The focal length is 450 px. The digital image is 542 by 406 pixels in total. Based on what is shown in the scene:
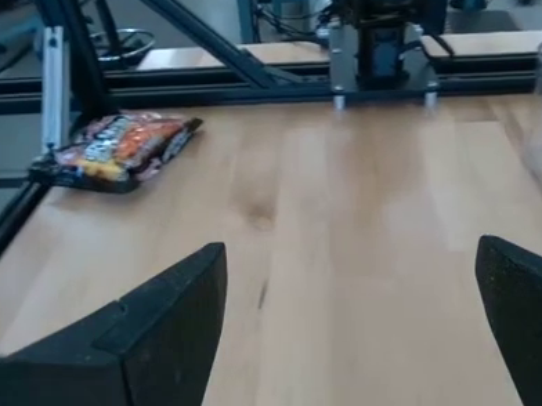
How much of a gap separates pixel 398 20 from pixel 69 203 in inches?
15.39

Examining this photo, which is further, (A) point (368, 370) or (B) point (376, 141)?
(B) point (376, 141)

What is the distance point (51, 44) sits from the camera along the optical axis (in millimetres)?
511

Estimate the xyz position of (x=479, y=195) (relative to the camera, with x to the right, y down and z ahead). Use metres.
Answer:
(0.187, -0.007, 0.388)

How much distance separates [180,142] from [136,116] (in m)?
0.062

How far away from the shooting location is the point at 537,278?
0.081m

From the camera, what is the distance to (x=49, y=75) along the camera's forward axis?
50.4 centimetres

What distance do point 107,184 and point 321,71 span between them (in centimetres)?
31.0

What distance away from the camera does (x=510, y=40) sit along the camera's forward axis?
0.618 metres

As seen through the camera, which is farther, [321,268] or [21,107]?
[21,107]

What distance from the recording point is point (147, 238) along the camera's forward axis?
0.393 meters

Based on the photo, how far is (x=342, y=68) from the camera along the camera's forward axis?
0.548 meters

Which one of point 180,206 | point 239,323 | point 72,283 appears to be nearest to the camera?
point 239,323

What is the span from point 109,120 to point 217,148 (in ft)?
0.402

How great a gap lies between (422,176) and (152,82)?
14.48 inches

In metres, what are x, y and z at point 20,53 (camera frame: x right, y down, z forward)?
(-1.459, -0.877, 2.688)

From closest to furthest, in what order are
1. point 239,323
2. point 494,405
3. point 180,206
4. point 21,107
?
point 494,405
point 239,323
point 180,206
point 21,107

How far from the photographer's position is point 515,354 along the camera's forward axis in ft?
0.290

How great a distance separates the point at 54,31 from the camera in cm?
51.0

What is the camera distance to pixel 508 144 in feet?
1.440

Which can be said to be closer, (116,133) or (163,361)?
(163,361)

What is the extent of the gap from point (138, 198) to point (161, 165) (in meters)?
0.042

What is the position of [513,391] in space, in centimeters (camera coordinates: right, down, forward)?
(14.5, 11.3, 25.9)
